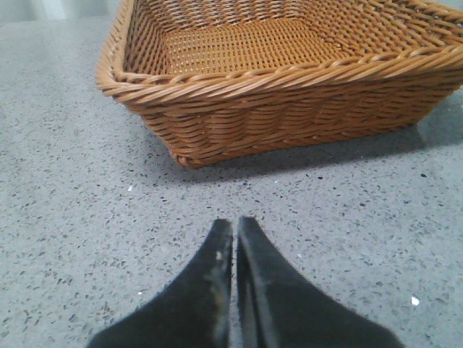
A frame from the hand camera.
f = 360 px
how far till the fingertips are even with the brown basket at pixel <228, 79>
Report lengths in cm. Return JSON.
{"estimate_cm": 7.4}

Give the up/down error between the gripper's forward axis and the brown basket, measured in the wrist camera view. Report lengths in cm. Return JSON. Count down as positive.
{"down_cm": -4.8}

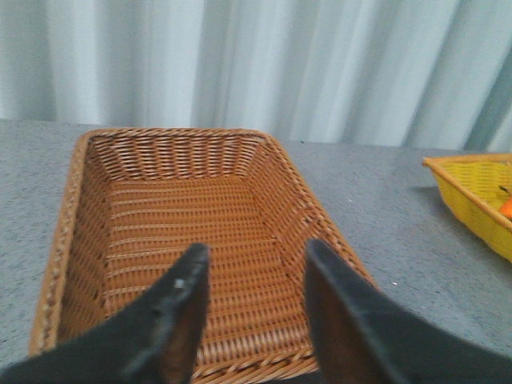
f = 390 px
how far till the fingertips are even with the brown basket at pixel <148, 192>
Report lengths in cm. Return JSON.
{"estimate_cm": 32.3}

